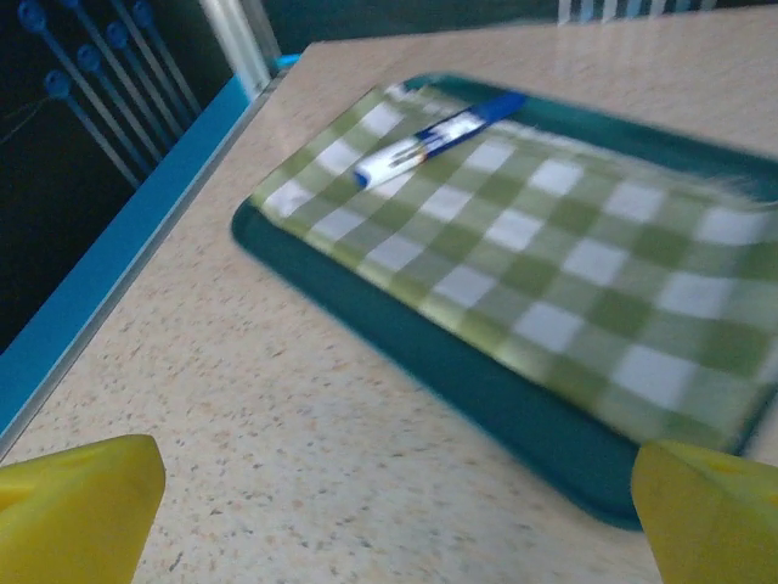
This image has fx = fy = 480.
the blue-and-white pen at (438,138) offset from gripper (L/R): right 2.7 centimetres
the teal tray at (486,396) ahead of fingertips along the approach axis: 9.9 centimetres
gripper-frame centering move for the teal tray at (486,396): right 4.0 centimetres, down 6.3 centimetres
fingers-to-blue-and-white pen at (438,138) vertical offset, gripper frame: up 2.0 centimetres
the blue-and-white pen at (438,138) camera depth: 31.8 centimetres
